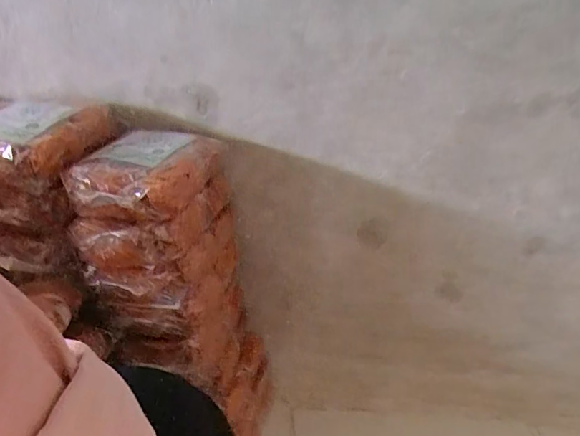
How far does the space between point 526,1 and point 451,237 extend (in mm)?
315

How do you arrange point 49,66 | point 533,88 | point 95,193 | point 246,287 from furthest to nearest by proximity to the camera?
point 246,287 → point 49,66 → point 533,88 → point 95,193

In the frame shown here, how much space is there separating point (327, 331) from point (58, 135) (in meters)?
0.493

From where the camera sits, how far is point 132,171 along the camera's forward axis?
0.471m

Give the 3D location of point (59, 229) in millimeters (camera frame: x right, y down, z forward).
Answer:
(-254, 12, 490)

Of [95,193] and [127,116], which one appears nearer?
[95,193]

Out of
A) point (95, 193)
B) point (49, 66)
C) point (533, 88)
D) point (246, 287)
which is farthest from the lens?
point (246, 287)

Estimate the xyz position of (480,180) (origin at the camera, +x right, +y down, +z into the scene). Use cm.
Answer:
(25.0, -4.9, 58.0)

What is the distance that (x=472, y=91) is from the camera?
0.544 metres

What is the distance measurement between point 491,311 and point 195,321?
1.461ft

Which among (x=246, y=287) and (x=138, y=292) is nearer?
(x=138, y=292)

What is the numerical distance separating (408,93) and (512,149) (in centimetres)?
15.1

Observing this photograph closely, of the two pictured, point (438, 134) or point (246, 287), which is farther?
point (246, 287)

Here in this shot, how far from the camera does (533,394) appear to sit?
0.716 metres

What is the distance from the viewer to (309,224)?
0.638 meters

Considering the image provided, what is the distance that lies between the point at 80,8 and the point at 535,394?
2.863 ft

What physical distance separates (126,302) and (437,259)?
1.398 ft

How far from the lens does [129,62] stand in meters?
0.588

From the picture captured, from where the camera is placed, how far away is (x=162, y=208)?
0.468 metres

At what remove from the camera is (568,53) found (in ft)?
1.733

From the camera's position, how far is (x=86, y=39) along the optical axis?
58.0 cm

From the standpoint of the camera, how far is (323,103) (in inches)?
22.38

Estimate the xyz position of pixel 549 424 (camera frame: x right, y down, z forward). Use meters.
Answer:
(0.424, 0.338, 0.725)
